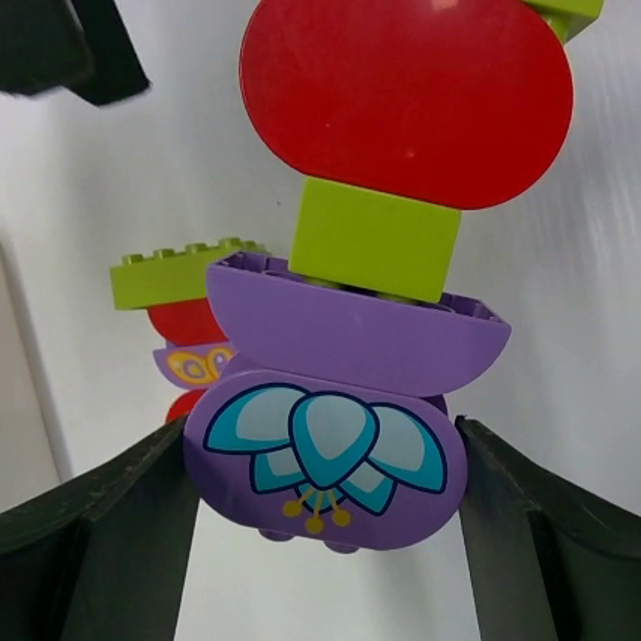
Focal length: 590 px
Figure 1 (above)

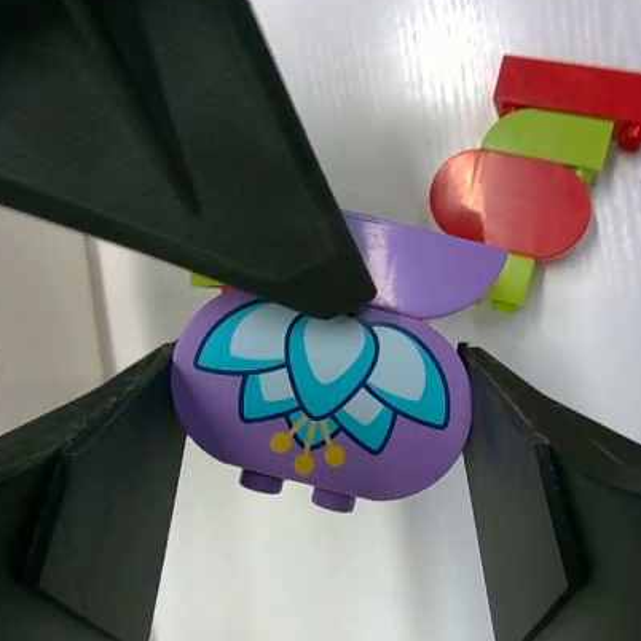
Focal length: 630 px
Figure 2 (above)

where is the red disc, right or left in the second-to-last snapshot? right
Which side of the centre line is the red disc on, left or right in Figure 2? right
